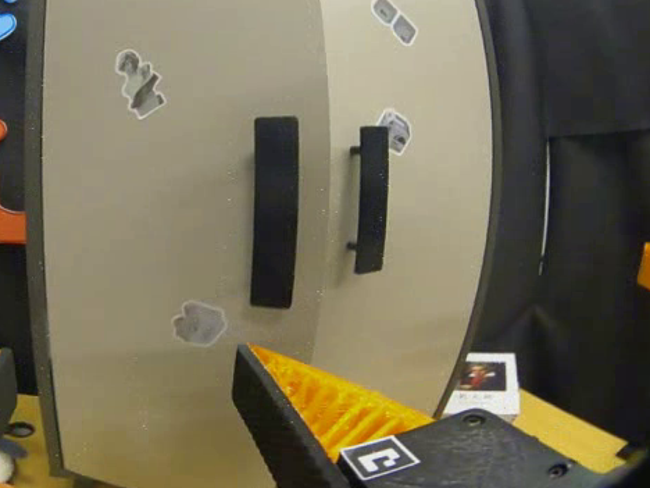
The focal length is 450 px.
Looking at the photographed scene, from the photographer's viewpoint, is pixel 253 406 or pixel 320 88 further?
pixel 320 88

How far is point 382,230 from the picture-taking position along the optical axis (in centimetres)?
33.5

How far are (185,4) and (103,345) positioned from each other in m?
0.336

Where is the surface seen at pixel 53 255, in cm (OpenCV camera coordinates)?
(-22.8, 1.8, 32.9)

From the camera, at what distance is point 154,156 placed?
30.7 cm

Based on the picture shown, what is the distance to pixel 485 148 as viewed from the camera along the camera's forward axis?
0.454m

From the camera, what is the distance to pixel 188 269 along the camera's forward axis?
0.330m

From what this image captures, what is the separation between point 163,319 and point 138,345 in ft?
0.136

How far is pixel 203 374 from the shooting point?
1.173ft

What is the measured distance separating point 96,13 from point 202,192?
193 mm

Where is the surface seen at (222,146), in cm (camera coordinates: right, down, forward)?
(-7.2, -7.8, 30.3)

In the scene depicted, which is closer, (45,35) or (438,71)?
(45,35)

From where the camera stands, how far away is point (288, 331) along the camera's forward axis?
1.109 ft

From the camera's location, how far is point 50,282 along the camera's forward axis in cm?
33.6

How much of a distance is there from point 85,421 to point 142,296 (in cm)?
19.2

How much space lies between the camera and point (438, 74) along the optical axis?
1.282ft

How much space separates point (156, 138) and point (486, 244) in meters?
0.367

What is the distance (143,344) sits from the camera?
1.154ft

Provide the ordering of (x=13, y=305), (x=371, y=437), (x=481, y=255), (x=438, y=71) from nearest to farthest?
1. (x=371, y=437)
2. (x=438, y=71)
3. (x=481, y=255)
4. (x=13, y=305)

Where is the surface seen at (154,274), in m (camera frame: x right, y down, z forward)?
(-0.132, 0.030, 0.333)

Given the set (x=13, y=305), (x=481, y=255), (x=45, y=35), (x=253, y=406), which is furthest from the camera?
(x=13, y=305)

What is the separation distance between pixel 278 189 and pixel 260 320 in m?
0.114

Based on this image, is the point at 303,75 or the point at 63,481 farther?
the point at 63,481
